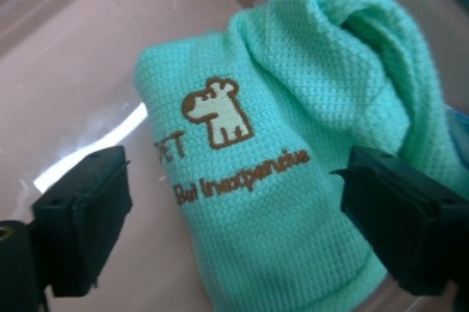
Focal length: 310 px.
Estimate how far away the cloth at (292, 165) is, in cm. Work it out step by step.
Real span: about 9.2 cm
Opposite edges: (181, 209), (446, 106)
Apparent span = sqrt((446 - 181)^2 + (209 - 106)^2) = 284 px
Depth = focal length * real span / apparent span = 310 * 9.2 / 284 = 10.0 cm
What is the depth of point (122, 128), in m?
0.151
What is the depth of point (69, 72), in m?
0.153
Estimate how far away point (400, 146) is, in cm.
9.4
